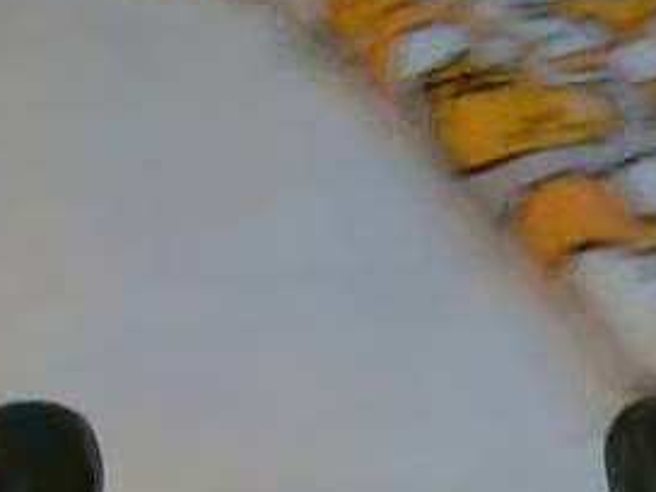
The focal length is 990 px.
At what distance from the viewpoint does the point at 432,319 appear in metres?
0.468

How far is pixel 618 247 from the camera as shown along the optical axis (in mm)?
441

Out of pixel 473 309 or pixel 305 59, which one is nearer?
pixel 473 309

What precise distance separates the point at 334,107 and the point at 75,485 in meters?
0.599

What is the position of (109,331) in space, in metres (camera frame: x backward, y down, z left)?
(-0.469, 0.042, 0.106)

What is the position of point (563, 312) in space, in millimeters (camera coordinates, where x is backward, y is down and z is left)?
(-467, 32, -110)

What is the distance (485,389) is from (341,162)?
0.227 metres

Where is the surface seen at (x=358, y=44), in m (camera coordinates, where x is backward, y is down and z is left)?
(-0.707, -0.139, -0.020)

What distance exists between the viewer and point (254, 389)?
1.406 ft

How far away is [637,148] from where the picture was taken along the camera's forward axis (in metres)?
0.533

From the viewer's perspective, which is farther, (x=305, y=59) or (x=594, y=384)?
(x=305, y=59)

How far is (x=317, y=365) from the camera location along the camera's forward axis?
0.441 m

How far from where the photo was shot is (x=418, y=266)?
508mm

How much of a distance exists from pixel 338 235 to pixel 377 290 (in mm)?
58

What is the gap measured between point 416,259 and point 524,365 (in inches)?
3.90

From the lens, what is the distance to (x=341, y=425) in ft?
1.332

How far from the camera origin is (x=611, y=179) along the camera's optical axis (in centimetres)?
49.9

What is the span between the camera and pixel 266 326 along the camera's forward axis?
18.42 inches

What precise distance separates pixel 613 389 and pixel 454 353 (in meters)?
0.071

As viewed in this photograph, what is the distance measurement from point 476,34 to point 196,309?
29.6 centimetres
